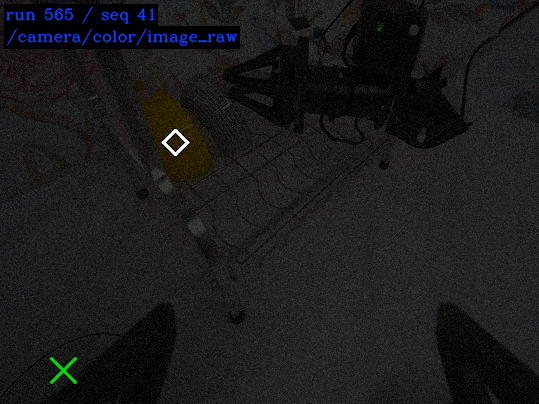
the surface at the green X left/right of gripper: left
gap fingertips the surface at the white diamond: 10 in
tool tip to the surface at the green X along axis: 3 in
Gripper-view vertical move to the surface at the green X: down
